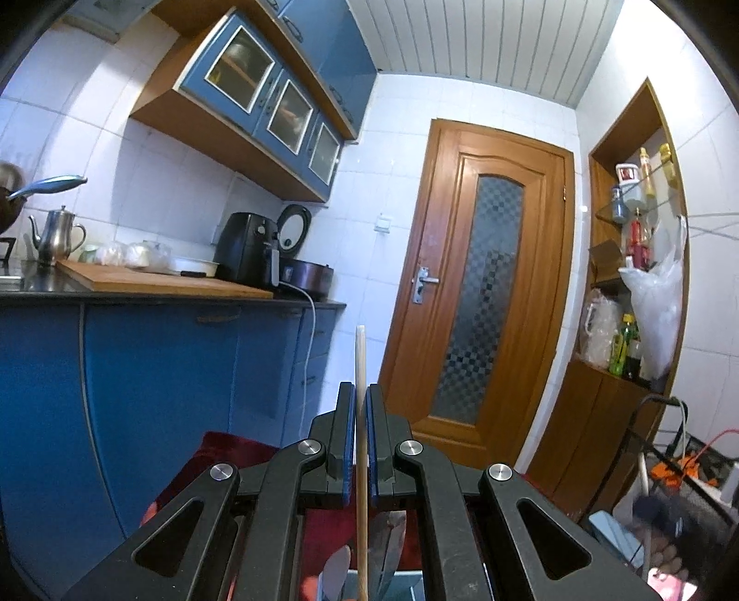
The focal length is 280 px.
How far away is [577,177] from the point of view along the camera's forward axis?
1.13 m

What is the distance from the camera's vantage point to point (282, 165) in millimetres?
1037

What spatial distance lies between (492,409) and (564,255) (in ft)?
2.89

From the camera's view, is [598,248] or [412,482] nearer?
[412,482]

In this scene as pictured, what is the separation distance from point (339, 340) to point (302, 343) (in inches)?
14.51

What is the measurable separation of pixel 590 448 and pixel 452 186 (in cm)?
134.6

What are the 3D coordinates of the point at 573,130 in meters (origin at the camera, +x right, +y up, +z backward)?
(1.290, 1.143, -1.105)

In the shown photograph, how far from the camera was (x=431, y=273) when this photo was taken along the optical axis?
1.36 m

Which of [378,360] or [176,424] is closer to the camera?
[176,424]

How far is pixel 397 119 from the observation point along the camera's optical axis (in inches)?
54.98

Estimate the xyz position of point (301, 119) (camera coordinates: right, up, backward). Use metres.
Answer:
(-0.278, 0.879, -1.039)

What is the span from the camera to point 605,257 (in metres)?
0.88

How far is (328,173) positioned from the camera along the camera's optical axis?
140.8cm

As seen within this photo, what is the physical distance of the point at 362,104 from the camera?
1.36m

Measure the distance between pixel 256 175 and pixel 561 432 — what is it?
182.1cm

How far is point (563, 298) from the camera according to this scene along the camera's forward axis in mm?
1189

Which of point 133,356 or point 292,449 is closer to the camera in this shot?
point 292,449

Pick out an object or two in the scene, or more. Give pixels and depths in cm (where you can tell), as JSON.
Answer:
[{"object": "metal knife blade", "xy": [390, 546], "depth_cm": 13.2}, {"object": "wooden door", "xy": [481, 287], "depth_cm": 130.9}, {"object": "cloth stand blue cabinets", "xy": [162, 370], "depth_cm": 51.0}, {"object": "pale wooden chopstick", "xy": [360, 370]}, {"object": "red cloth", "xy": [222, 458]}, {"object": "spoon", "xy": [335, 576]}]
